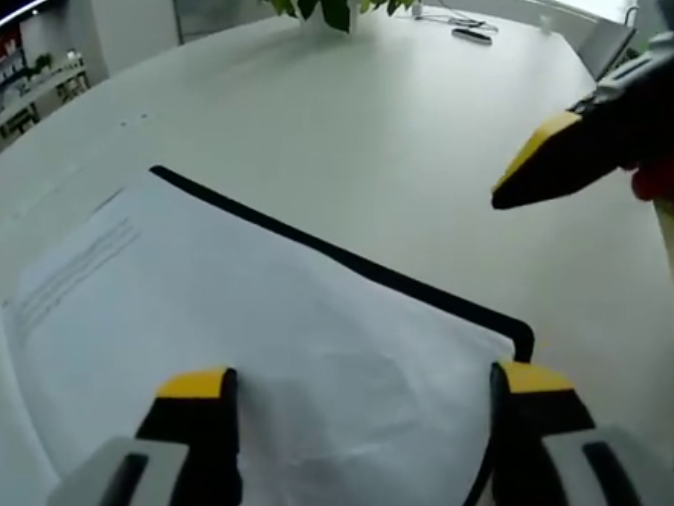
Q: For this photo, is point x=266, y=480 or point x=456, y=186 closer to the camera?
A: Point x=266, y=480 is in front.
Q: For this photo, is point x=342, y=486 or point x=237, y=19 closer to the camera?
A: Point x=342, y=486 is in front.
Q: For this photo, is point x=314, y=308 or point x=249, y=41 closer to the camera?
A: Point x=314, y=308 is in front.
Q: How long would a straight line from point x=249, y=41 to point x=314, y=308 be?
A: About 0.778 m, straight-line.
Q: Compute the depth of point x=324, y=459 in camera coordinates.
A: 0.099 m.
